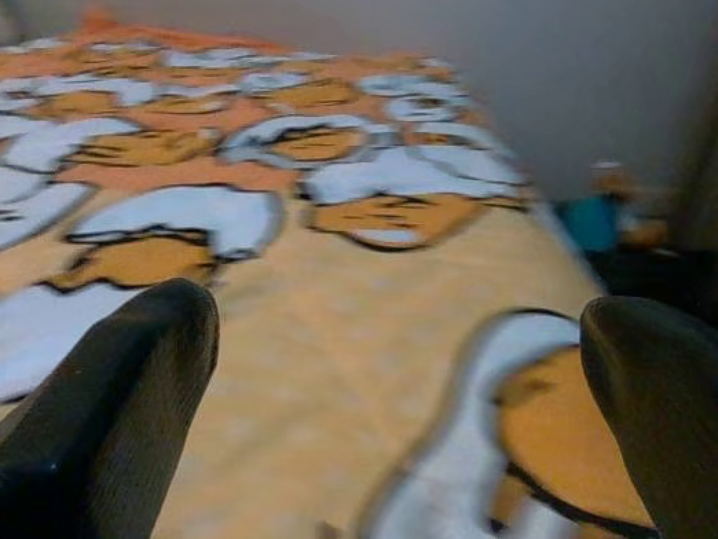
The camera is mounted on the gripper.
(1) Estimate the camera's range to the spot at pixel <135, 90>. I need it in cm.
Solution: 80.4 centimetres
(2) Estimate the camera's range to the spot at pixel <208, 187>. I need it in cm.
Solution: 45.9 centimetres
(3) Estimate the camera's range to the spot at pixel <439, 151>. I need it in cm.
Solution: 56.5 centimetres
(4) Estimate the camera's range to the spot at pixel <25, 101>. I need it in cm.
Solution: 74.3 centimetres
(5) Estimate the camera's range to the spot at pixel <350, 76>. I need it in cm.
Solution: 89.2 centimetres
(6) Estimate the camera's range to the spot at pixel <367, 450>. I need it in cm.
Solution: 23.7 centimetres
